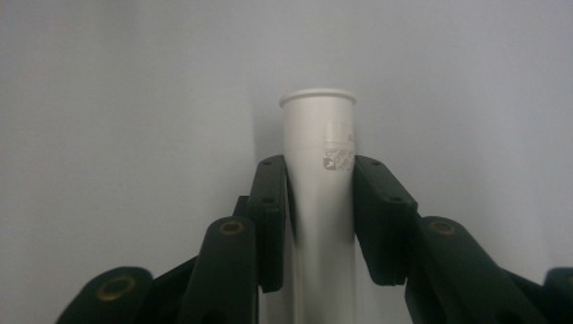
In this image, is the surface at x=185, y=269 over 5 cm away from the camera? yes
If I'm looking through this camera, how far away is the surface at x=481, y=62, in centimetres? approximately 13.7 cm
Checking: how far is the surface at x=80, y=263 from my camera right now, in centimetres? approximately 10.6 cm
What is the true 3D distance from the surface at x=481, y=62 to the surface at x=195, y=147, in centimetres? approximately 13.7 cm
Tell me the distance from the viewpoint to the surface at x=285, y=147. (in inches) approximately 3.5 in
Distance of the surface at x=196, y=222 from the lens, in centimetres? approximately 11.2 cm
